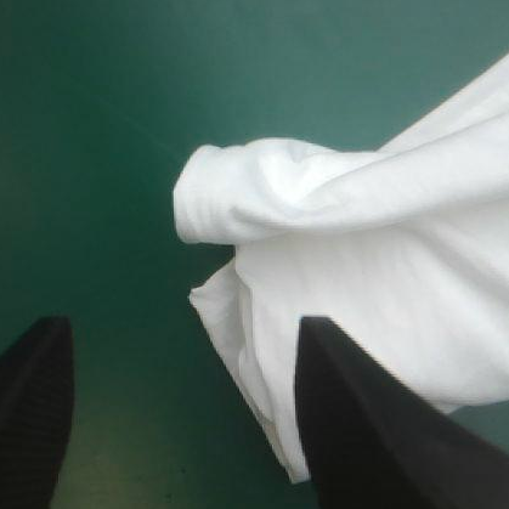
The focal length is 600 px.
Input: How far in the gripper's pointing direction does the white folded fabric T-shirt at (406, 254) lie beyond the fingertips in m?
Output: Around 0.138 meters
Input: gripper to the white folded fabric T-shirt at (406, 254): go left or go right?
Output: Right
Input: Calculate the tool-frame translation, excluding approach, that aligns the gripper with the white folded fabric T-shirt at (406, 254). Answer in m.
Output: Right 0.098 meters, then down 0.044 meters
